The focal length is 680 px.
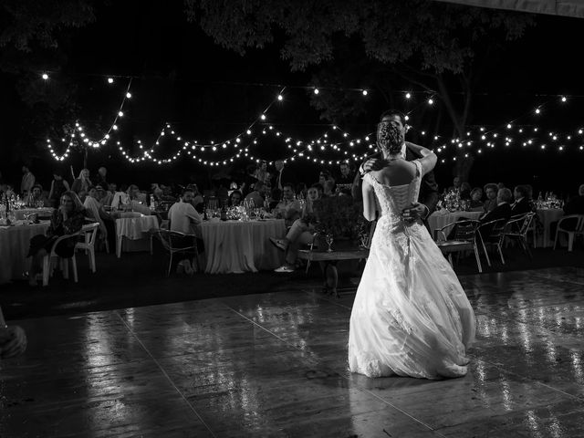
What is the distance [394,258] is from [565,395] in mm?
1325

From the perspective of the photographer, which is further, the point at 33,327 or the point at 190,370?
the point at 33,327

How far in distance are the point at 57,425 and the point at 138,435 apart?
0.52 metres

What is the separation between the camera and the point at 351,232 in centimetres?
773

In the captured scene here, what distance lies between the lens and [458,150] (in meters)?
17.8

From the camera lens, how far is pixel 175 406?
4039 mm

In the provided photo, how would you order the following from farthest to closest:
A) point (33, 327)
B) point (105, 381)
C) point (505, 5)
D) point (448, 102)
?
point (448, 102) → point (33, 327) → point (105, 381) → point (505, 5)

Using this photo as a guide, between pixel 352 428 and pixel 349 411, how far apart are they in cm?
25

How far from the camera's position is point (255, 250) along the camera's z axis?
10.1 m

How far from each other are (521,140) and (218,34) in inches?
485

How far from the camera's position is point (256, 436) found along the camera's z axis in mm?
3531

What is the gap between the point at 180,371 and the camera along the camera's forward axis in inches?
189

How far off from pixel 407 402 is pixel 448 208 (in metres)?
8.23

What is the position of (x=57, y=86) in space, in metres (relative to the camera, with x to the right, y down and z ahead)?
(-6.49, -3.68, 18.83)

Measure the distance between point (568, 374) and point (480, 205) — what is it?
8.09 meters

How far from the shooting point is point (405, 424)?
142 inches

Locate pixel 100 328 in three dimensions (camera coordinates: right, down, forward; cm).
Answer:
(-176, 101, 624)

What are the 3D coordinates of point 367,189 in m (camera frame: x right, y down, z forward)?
(0.53, -0.21, 4.79)

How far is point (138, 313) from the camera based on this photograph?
6.92 metres

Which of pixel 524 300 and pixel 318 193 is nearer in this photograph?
pixel 524 300

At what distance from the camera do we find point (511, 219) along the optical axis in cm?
1036

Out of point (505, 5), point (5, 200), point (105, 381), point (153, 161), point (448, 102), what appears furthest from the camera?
point (153, 161)
